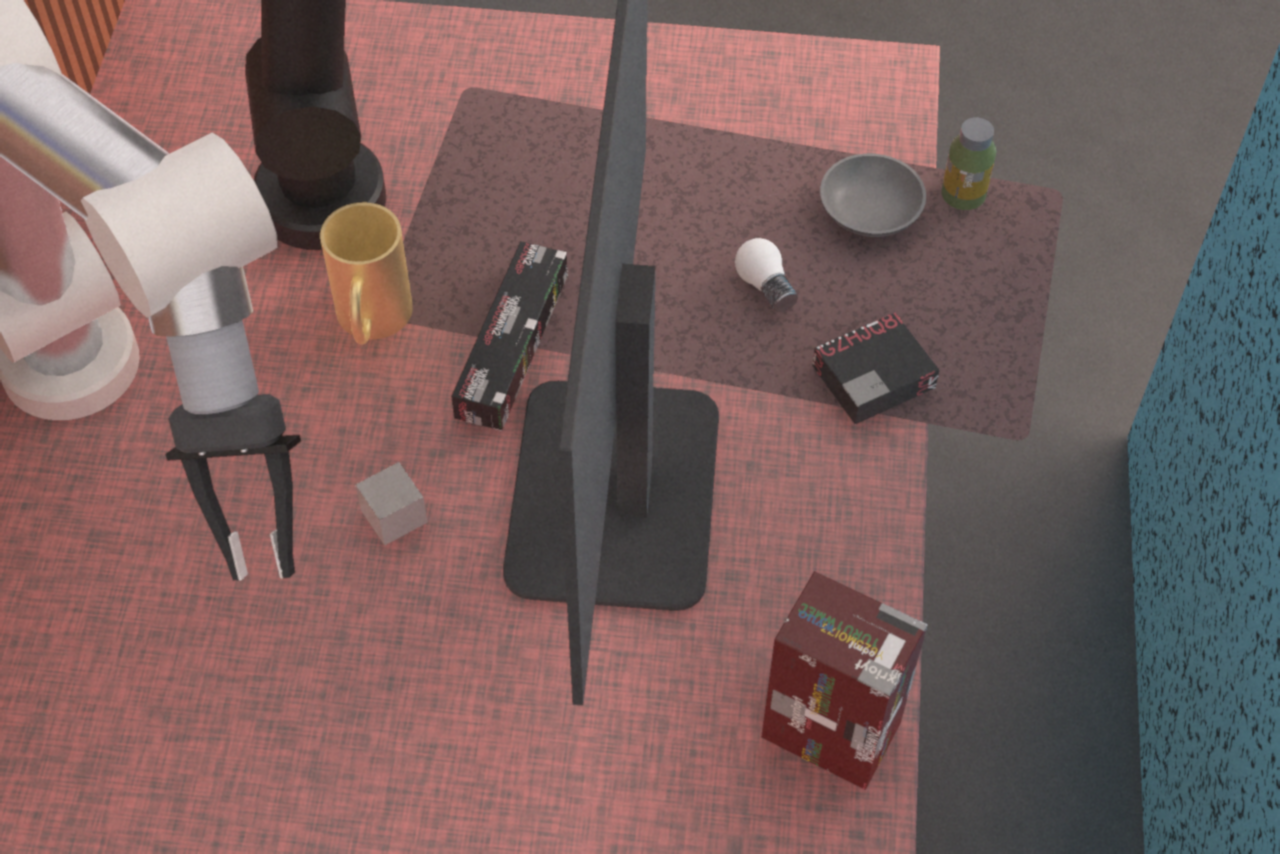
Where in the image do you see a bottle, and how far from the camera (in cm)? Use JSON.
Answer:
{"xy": [969, 165], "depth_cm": 176.7}

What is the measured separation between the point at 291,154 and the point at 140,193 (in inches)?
16.36

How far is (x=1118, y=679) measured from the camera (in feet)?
7.50

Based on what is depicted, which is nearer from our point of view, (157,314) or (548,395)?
(157,314)

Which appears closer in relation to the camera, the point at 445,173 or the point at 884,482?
the point at 884,482

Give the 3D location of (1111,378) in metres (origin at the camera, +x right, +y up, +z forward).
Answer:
(0.628, 0.065, 2.537)

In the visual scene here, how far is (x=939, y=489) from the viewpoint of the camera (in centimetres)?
243.7

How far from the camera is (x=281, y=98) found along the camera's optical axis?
165.1 centimetres

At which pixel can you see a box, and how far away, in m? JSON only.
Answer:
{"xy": [840, 679], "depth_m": 1.366}

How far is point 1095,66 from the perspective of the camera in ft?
9.39

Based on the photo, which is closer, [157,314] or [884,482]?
[157,314]

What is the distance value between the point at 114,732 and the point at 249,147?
623 millimetres

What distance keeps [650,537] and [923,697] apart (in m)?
0.78

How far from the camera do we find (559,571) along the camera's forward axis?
1.58 metres

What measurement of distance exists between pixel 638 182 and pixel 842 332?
26.4 centimetres

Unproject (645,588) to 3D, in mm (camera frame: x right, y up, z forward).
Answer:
(5, -133, 1573)

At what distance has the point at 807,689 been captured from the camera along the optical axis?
1.40 m

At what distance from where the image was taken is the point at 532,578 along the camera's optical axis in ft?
5.18

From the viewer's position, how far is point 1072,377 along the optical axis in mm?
2538
